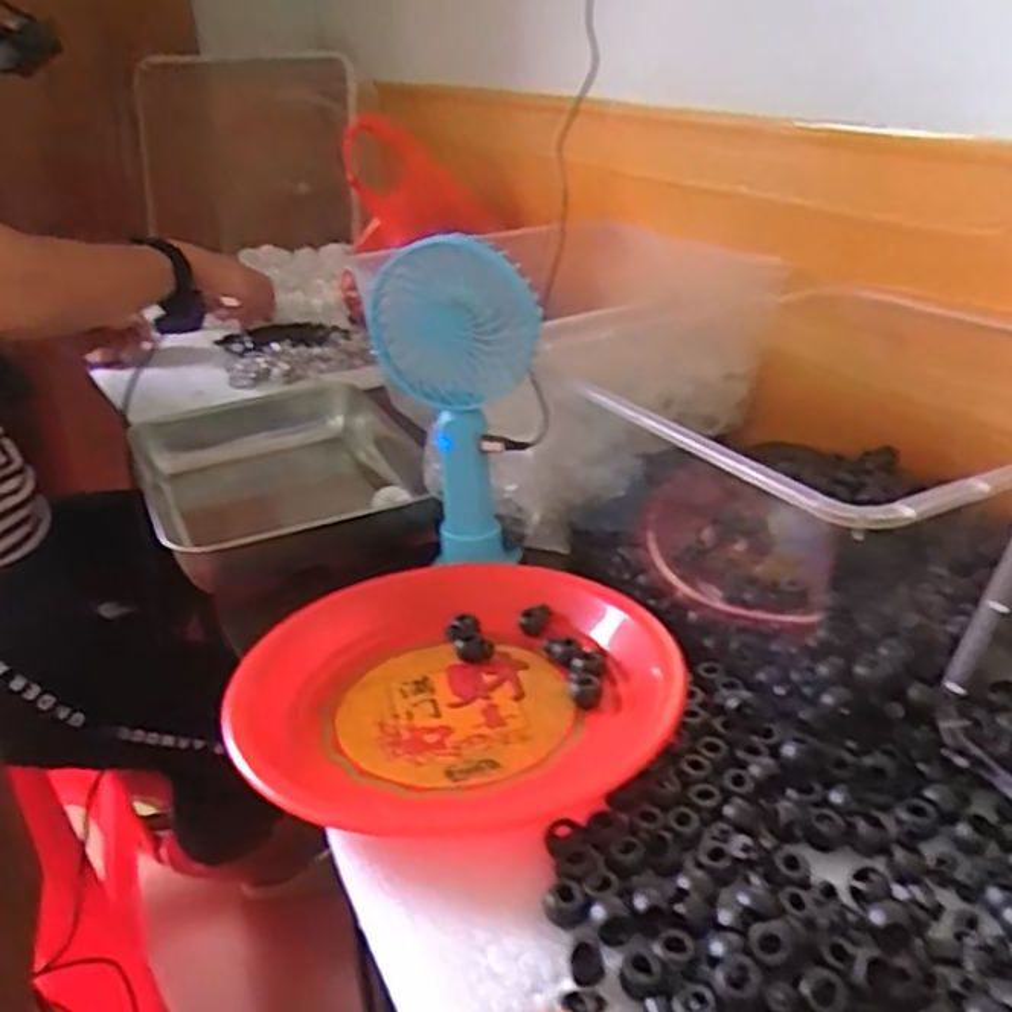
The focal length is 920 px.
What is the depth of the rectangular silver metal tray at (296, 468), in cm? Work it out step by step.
Edge pixels: (144, 500), (412, 436)
True span ≈ 24.6 cm
Span in pixels = √((412 − 144)² + (500 − 436)²) = 276 px
Depth = focal length × true span ÷ span in pixels = 920 × 24.6 ÷ 276 = 82.0 cm
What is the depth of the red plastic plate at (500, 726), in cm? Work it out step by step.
Edge pixels: (221, 723), (688, 679)
True span ≈ 25.1 cm
Span in pixels = √((688 − 221)² + (723 − 679)²) = 469 px
Depth = focal length × true span ÷ span in pixels = 920 × 25.1 ÷ 469 = 49.2 cm
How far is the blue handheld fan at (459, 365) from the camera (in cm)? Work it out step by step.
Edge pixels: (453, 234), (453, 563)
True span ≈ 20.8 cm
Span in pixels = 563 − 234 = 329 px
Depth = focal length × true span ÷ span in pixels = 920 × 20.8 ÷ 329 = 58.2 cm
